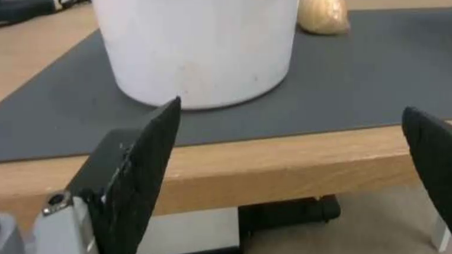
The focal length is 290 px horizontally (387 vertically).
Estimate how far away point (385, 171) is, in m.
0.226
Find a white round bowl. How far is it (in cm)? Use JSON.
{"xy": [191, 26], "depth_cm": 22.5}
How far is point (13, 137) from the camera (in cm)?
23.3
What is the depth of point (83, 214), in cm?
7.6
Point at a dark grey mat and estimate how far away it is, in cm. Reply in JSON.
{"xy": [398, 67], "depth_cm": 35.3}
